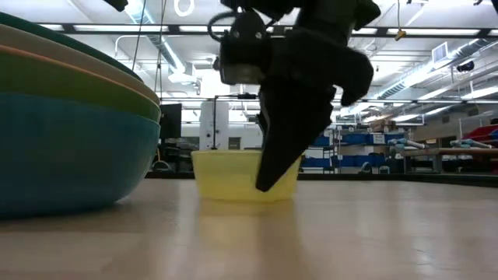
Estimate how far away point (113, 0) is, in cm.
40.2
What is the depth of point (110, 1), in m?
0.401
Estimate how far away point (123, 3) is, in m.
0.377
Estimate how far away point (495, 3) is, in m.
0.361
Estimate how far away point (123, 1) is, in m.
0.375
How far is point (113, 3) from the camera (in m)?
0.403
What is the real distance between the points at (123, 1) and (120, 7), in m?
0.041
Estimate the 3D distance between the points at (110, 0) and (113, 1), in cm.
0.6
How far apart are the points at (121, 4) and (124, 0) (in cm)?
0.7
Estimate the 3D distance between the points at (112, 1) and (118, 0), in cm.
4.2
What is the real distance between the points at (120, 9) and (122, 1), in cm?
4.1
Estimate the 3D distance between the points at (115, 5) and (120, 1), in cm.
4.1
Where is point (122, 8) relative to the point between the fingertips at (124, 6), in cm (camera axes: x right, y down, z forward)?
-1.0, -0.4, 1.4
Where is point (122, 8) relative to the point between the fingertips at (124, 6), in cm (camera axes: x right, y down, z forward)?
-0.9, -0.5, 1.4
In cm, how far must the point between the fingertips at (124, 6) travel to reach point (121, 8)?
1.8
